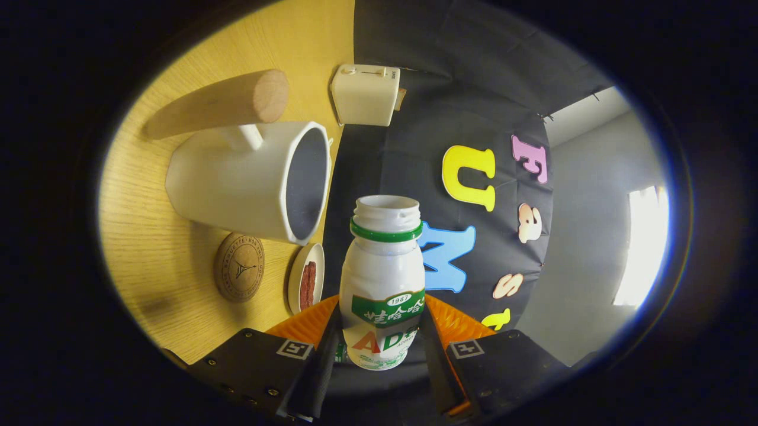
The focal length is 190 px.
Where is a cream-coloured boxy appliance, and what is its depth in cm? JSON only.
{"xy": [364, 83], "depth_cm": 32.7}
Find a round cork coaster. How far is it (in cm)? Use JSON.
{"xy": [238, 265], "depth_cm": 14.9}
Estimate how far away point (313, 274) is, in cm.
37.9
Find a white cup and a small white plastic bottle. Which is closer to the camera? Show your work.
White cup: at (249, 170), depth ≈ 6.5 cm
Small white plastic bottle: at (382, 268), depth ≈ 9.6 cm
Compare the depths: 6.5 < 9.6
Closer: white cup
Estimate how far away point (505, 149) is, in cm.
87.2
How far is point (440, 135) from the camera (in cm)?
81.2
